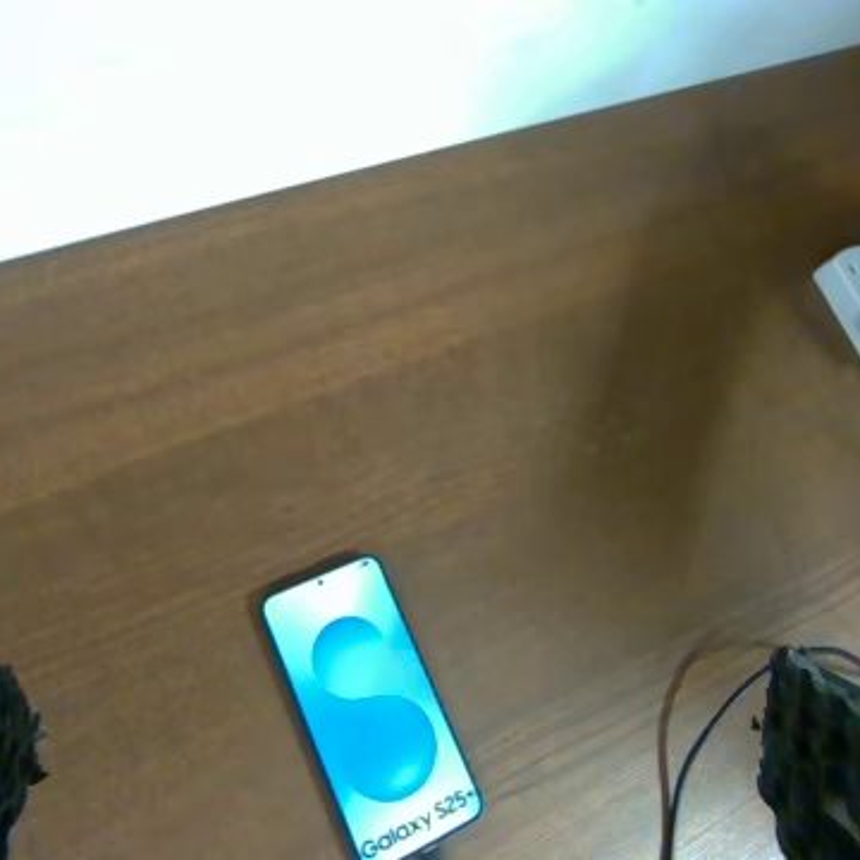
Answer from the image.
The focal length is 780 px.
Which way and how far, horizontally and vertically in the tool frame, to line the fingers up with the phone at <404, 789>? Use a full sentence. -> The in-plane displacement from the gripper axis to the phone at <404, 789> amounts to 0.1cm to the right and 29.0cm down.
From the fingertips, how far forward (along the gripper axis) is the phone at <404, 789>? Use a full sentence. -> Along where the gripper points, the separation between its tips and the phone at <404, 789> is 22.4cm.
